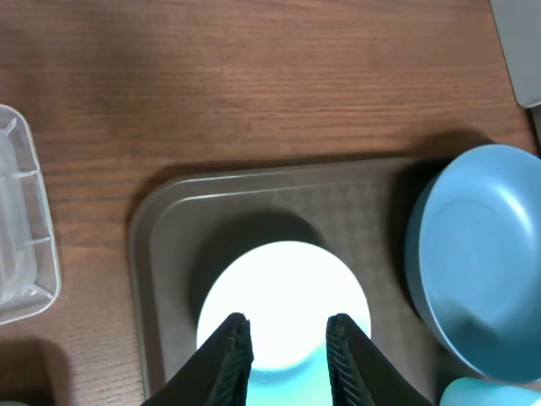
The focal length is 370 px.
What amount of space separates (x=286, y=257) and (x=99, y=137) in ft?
0.533

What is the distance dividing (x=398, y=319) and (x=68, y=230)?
0.271 metres

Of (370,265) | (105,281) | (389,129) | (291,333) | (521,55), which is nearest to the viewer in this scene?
(105,281)

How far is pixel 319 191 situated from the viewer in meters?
0.312

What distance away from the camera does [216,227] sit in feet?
0.928

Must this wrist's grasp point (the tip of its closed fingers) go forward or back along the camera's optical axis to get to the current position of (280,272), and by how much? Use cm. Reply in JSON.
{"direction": "forward", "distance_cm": 17.8}

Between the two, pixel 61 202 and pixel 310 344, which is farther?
pixel 310 344

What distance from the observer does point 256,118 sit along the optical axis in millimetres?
310

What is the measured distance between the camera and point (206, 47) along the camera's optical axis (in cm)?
30.8

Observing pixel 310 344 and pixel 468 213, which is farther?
pixel 468 213

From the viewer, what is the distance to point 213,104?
0.301 meters

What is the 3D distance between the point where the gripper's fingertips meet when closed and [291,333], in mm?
201

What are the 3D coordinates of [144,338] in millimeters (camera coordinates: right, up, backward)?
(-87, -94, -257)

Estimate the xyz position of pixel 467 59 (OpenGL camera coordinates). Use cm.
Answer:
(21.7, 15.8, -39.1)

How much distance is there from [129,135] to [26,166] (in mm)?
69

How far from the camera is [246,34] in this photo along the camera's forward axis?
0.320m

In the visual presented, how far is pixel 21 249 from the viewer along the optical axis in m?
0.236

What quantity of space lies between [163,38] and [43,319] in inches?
8.84

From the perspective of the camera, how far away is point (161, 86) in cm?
29.2

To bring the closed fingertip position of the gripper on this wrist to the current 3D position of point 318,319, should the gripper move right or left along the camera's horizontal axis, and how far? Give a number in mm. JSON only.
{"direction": "right", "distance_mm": 35}

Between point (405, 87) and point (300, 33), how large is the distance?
117 mm

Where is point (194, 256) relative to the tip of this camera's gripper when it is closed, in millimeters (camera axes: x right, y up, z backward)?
(-60, -6, -180)

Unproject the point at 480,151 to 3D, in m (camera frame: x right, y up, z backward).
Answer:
(0.188, 0.046, -0.317)

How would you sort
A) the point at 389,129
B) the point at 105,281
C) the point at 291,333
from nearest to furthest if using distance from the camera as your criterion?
the point at 105,281
the point at 291,333
the point at 389,129

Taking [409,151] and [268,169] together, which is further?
[409,151]

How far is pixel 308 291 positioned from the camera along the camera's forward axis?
0.922 feet

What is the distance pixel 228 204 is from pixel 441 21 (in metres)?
0.312
